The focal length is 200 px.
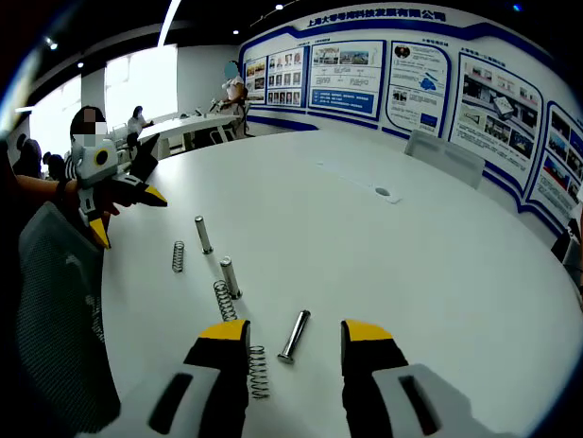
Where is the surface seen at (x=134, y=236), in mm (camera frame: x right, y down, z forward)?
(-290, 29, 283)

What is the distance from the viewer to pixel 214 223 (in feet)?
1.06

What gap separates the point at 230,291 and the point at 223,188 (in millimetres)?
287

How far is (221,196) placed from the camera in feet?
1.33

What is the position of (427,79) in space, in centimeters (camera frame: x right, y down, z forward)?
(132.2, -140.2, 125.4)

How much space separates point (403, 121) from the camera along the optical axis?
170.1 cm

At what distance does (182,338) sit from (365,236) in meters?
0.30

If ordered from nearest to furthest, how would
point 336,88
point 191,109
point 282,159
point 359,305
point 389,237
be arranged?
point 359,305 → point 389,237 → point 282,159 → point 336,88 → point 191,109

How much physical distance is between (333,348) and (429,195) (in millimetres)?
514

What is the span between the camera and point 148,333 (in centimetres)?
15.3

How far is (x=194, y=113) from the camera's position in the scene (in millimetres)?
3458

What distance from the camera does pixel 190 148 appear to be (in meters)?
2.96

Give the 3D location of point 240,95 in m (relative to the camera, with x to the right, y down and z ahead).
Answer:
(-0.680, -1.642, 2.210)

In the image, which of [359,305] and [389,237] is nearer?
[359,305]

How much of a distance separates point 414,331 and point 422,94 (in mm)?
2180

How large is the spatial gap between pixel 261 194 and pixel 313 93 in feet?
9.00

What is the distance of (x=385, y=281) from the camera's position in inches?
9.19

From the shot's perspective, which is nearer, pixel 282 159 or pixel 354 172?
pixel 354 172

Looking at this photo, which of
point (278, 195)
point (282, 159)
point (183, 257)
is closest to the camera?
point (183, 257)

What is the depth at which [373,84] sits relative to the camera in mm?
1752

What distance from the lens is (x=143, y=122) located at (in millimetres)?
2680

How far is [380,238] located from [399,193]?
0.22 metres

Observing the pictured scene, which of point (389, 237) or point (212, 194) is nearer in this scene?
point (389, 237)
